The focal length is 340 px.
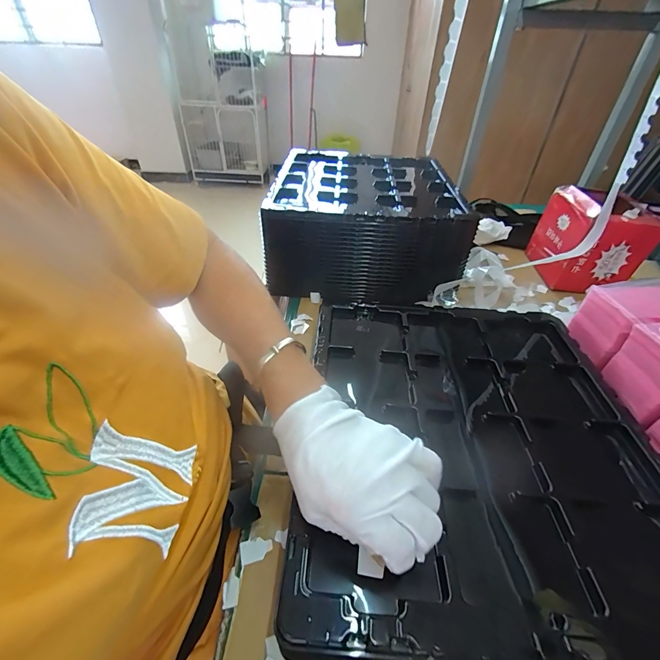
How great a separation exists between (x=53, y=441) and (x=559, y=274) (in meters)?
0.704

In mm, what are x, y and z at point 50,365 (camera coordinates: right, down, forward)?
(-141, 18, 170)

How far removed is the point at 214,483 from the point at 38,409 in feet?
0.465

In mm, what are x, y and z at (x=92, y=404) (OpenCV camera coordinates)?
(-132, 41, 187)

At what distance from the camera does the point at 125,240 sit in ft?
0.780

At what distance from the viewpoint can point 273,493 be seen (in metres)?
0.329

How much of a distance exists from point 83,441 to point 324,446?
0.141 m

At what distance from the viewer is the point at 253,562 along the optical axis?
284 mm

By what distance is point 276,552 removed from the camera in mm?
291

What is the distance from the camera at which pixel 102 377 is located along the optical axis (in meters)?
0.190

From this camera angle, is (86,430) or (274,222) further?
(274,222)

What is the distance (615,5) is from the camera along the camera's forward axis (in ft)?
2.001

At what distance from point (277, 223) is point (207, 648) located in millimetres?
490

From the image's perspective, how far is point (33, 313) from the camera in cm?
16.4

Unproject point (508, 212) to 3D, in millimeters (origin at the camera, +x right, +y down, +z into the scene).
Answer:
(413, -272, 776)

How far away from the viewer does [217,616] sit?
29.6cm

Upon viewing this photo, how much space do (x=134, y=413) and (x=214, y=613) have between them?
0.714 ft

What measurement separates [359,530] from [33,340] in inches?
8.11

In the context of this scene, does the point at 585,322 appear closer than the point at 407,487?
No

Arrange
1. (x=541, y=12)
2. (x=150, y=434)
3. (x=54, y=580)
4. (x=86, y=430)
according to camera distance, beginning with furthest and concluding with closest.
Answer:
(x=541, y=12)
(x=150, y=434)
(x=86, y=430)
(x=54, y=580)

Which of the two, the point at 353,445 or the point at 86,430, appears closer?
the point at 86,430

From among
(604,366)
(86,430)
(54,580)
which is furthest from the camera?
(604,366)

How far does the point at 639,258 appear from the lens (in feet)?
1.754
